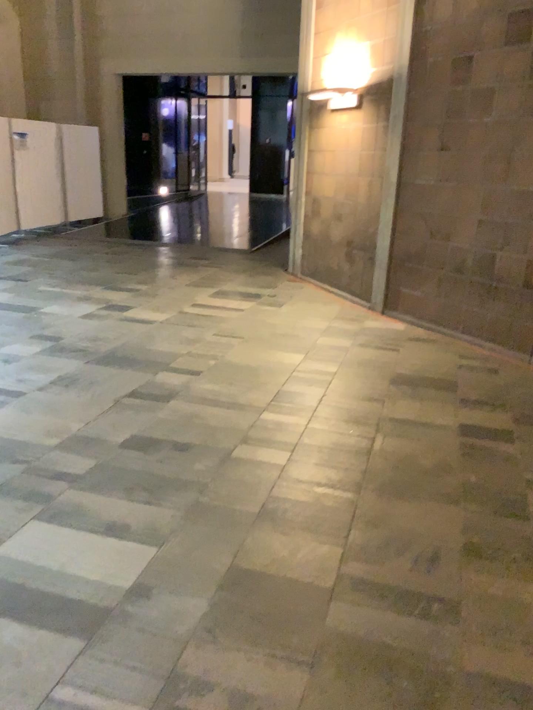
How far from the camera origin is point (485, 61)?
4586 millimetres

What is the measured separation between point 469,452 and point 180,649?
2.05 meters

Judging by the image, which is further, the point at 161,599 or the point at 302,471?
the point at 302,471

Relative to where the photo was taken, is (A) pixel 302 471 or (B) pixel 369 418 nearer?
(A) pixel 302 471

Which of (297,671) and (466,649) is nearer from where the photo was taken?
(297,671)

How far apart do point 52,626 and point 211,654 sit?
0.55 metres

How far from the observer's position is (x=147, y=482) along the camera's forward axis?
2.86 meters

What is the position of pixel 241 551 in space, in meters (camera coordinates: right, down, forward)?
(-0.10, 0.83, 2.39)

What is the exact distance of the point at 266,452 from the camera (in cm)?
321

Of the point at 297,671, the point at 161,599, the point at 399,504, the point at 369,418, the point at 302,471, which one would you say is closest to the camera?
the point at 297,671

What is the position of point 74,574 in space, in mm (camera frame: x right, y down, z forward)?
(-713, 850, 2215)

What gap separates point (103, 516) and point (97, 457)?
0.54m

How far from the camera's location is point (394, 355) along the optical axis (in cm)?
493

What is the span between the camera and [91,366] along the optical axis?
432cm

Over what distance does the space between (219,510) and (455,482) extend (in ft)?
3.98

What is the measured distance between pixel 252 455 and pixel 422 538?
3.31ft

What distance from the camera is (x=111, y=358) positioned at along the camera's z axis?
4.50 meters

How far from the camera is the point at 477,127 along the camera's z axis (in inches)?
186

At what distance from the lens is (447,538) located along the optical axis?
254cm

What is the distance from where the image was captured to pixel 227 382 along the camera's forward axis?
4145mm

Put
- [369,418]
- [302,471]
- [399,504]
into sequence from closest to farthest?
1. [399,504]
2. [302,471]
3. [369,418]

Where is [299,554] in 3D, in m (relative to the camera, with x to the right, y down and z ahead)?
(0.14, 0.84, 2.39)

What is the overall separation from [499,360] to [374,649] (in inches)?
132
